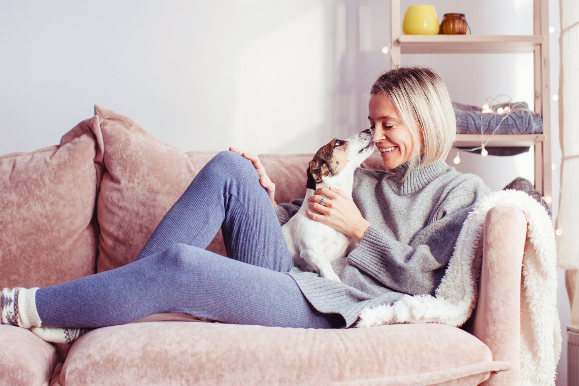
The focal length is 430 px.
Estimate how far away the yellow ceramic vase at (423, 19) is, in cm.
200.8
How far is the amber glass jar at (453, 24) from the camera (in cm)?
200.8
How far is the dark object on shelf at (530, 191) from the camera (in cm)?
191.4
